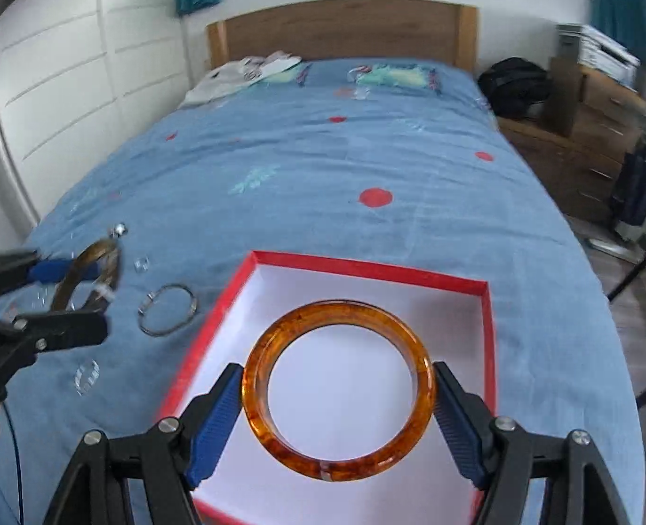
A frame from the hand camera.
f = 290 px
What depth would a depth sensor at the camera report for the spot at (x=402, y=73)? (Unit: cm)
It's roughly 98.0 cm from the lens.

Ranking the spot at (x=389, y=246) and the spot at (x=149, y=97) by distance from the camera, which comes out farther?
The spot at (x=149, y=97) is the farther one.

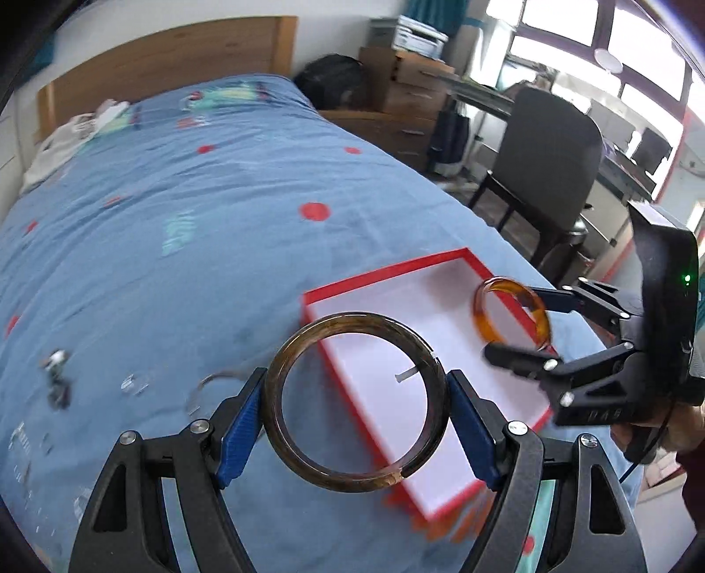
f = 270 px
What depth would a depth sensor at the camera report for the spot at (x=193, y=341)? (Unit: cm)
It's roughly 21.7 cm from the lens.

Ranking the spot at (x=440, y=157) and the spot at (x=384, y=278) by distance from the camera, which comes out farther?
The spot at (x=440, y=157) is the farther one.

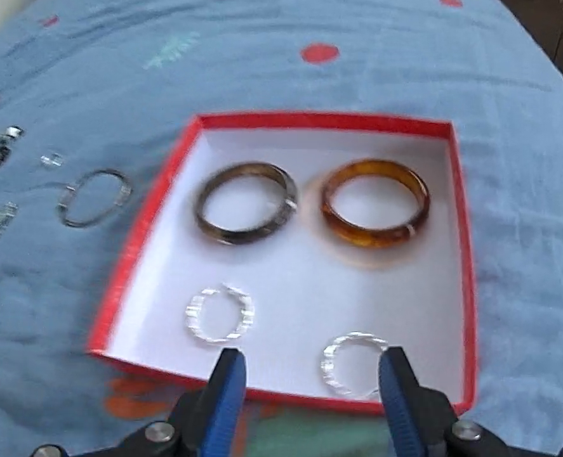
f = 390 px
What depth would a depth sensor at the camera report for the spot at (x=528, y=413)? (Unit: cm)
It's roughly 16.6 cm from the lens.

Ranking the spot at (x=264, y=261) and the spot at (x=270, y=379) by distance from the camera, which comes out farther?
The spot at (x=264, y=261) is the farther one.

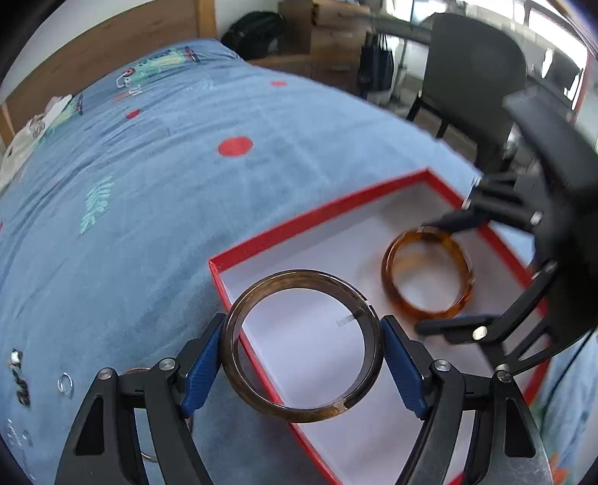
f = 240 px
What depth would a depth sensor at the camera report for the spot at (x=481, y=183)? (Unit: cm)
It's roughly 14.4 cm from the lens.

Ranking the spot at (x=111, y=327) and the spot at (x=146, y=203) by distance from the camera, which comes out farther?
The spot at (x=146, y=203) is the farther one.

